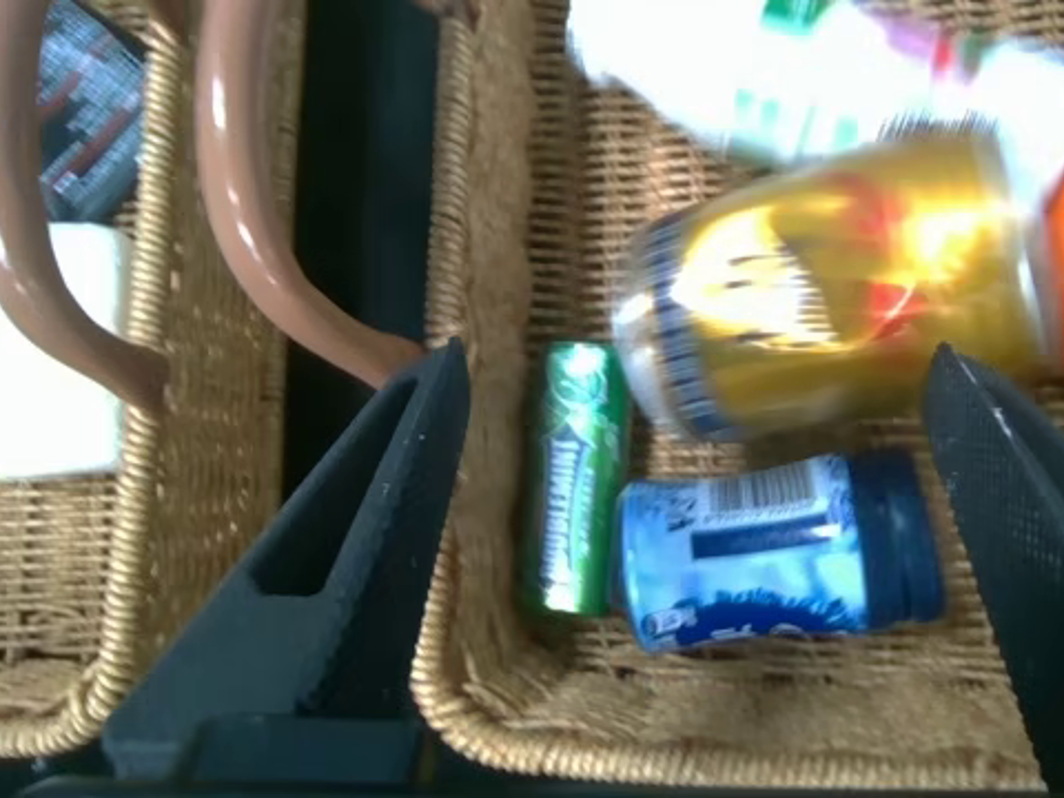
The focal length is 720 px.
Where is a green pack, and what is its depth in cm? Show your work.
Position in the image: (575, 475)
Edges: (566, 613), (587, 342)
Apparent size = sqrt((587 - 566)^2 + (613 - 342)^2) = 272 px
Real size: about 8.4 cm
Depth = focal length * real size / apparent size = 720 * 8.4 / 272 = 22.2 cm
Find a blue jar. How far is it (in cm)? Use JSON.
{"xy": [774, 550], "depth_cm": 18.7}
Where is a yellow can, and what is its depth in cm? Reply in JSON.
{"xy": [845, 280], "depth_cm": 16.6}
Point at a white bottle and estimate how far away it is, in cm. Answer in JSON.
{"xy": [825, 80], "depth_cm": 19.4}
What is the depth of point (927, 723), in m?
0.188
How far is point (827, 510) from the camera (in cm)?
19.0
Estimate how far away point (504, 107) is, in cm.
22.3
